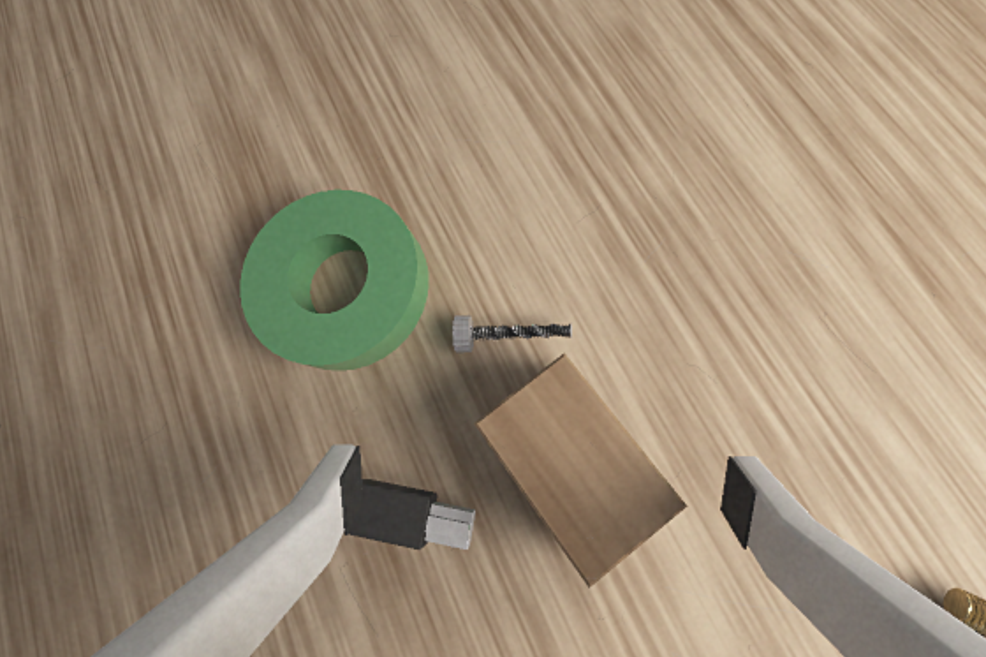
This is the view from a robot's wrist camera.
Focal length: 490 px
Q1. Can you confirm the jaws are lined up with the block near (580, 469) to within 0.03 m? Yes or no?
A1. yes

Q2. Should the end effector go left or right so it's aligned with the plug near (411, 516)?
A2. left

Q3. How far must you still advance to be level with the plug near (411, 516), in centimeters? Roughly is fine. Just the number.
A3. 2

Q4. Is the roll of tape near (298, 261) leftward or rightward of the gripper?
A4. left

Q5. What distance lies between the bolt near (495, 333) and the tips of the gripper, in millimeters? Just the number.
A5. 60

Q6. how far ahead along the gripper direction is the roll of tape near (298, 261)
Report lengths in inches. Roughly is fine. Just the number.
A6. 3

